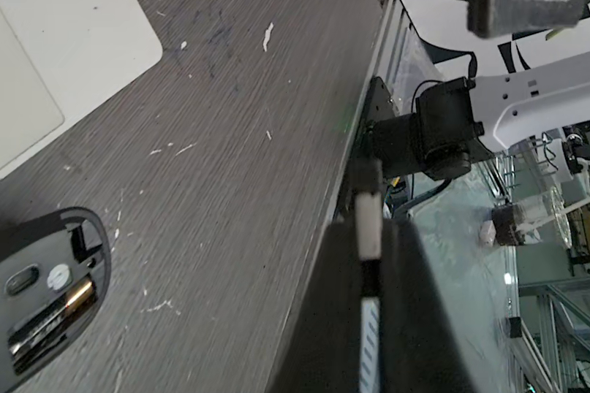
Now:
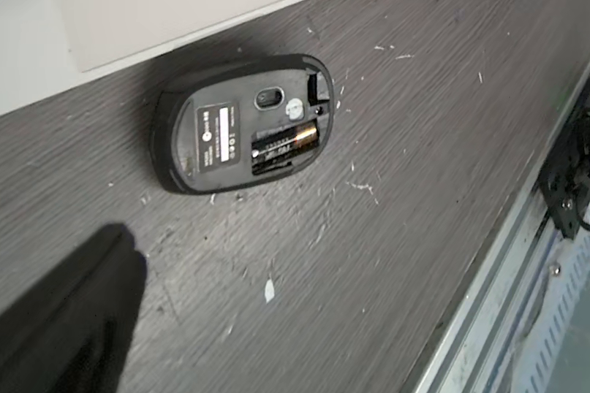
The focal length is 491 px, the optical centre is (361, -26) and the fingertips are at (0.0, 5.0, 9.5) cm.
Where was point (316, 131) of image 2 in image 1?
[92, 285]
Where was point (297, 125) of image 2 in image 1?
[66, 291]
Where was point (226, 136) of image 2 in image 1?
out of view
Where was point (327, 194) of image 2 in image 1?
[119, 336]
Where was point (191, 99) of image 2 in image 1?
out of view
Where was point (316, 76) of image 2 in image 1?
[81, 227]
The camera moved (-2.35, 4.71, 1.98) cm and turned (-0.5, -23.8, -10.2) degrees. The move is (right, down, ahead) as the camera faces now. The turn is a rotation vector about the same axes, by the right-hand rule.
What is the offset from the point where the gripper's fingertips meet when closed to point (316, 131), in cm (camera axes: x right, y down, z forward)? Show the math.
Match in image 1: (92, 285)
Lens distortion: small, but non-square pixels can throw off triangulation
Depth: about 26.3 cm
Right of the camera: about -2.4 cm
Down from the camera: about 7.9 cm
From the fingertips = (right, down, depth) - fingertips = (-2.4, 7.9, 26.3) - (0.0, 5.0, 9.5) = (-2.4, 2.9, 16.8) cm
If I closed now, would that point be between the fingertips? no
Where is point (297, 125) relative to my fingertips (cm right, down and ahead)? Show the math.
Match in image 1: (66, 291)
Lens distortion: small, but non-square pixels can throw off triangulation
Depth: about 25.4 cm
Right of the camera: about -3.3 cm
Down from the camera: about 7.3 cm
From the fingertips = (right, down, depth) - fingertips = (-3.3, 7.3, 25.4) - (0.0, 5.0, 9.5) = (-3.3, 2.3, 15.9) cm
If I closed now, would that point be between the fingertips? no
